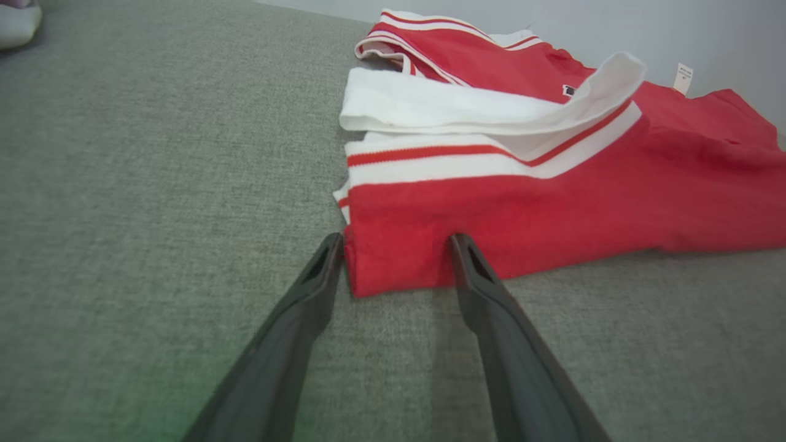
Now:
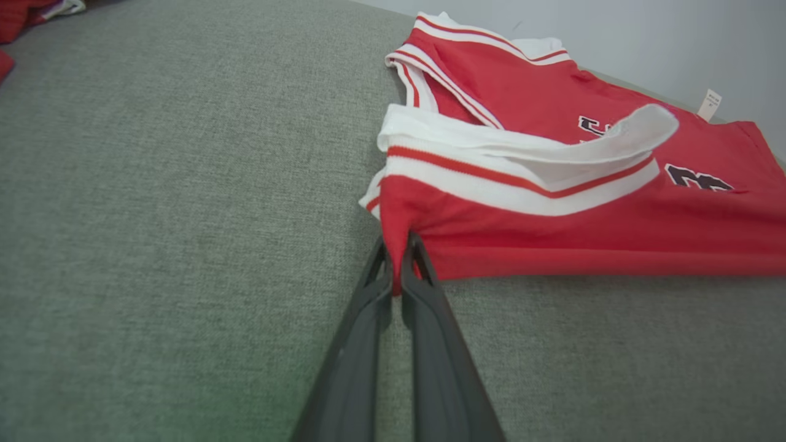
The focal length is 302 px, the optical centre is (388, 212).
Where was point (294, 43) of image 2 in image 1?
[250, 102]
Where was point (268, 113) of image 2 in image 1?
[195, 253]
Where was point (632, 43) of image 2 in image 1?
[652, 46]
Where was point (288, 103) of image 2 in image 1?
[230, 226]
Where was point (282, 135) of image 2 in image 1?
[216, 303]
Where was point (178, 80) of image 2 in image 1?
[51, 200]
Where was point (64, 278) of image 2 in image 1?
out of view
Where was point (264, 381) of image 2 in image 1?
out of view
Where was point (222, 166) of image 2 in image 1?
[99, 401]
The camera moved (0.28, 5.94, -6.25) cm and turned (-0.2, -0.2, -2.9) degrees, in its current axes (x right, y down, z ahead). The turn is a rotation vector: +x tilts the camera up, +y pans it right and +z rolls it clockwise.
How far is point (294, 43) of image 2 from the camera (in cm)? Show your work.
Same point in image 1: (250, 102)
Lens distortion: small
Corrected for the turn = (250, 102) rotated by (0.2, 0.2, 2.9) degrees = (257, 94)
Shift in y = 94 - 43 = 51 px
Pixels from centre = 94 - 212 = -118 px
Depth = (focal length · move down - pixels from centre · move ahead) / shift = (302 · 5.94 - (-118) · (-6.25)) / 51 = (1793.88 - 737.5) / 51 = 1056.38 / 51 = 20.7 cm
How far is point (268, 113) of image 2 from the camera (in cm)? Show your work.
Same point in image 1: (195, 253)
Lens distortion: small
Corrected for the turn = (195, 253) rotated by (0.2, 0.2, 2.9) degrees = (195, 242)
Shift in y = 242 - 113 = 129 px
Pixels from centre = 242 - 212 = 30 px
Depth = (focal length · move down - pixels from centre · move ahead) / shift = (302 · 5.94 - 30 · (-6.25)) / 129 = (1793.88 - (-187.5)) / 129 = 1981.38 / 129 = 15.4 cm
